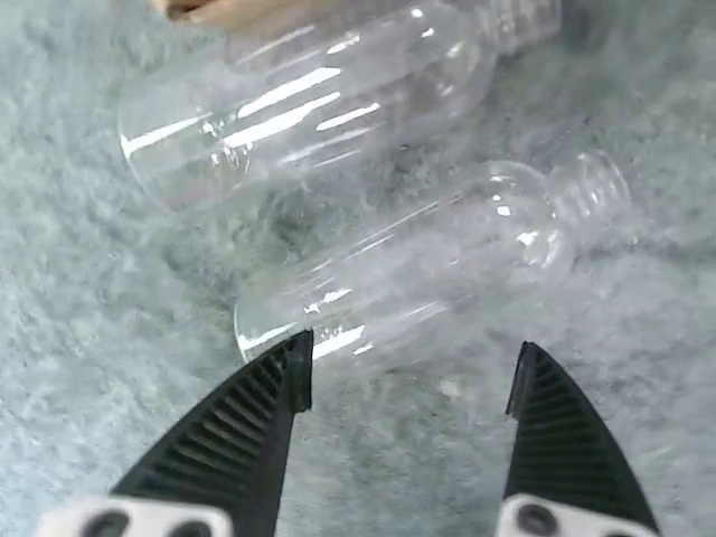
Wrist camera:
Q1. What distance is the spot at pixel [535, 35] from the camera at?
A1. Roughly 5.7 inches.

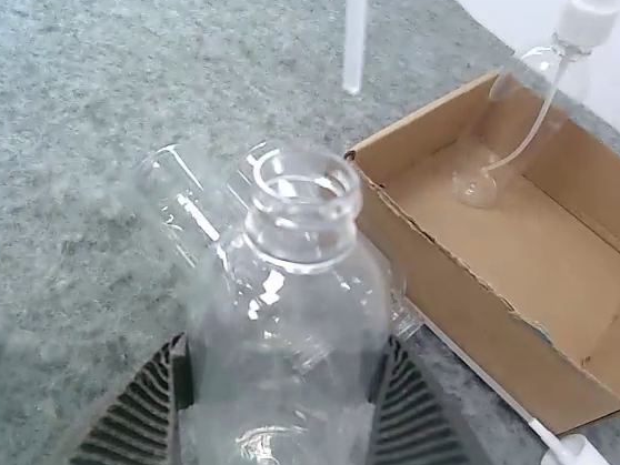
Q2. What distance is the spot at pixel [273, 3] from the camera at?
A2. Roughly 15.2 inches.

